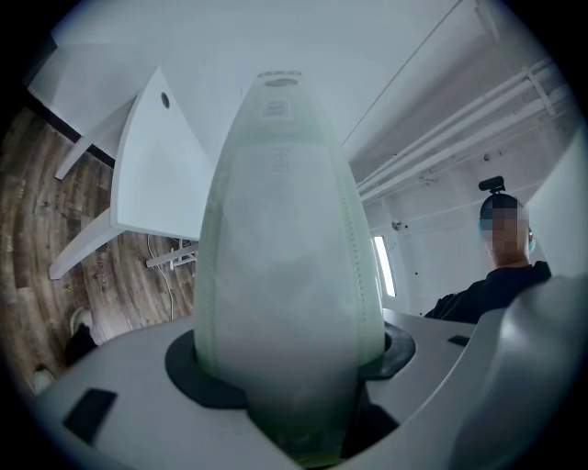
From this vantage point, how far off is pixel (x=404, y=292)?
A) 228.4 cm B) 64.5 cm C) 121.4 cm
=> A
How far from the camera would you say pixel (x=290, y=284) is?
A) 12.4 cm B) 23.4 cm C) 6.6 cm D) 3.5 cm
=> C
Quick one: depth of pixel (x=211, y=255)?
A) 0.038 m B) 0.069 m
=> B
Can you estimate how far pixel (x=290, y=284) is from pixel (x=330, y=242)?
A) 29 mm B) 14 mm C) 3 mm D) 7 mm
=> A
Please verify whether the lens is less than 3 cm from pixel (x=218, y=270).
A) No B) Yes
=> A
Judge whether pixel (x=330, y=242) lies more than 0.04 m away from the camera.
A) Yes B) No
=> A
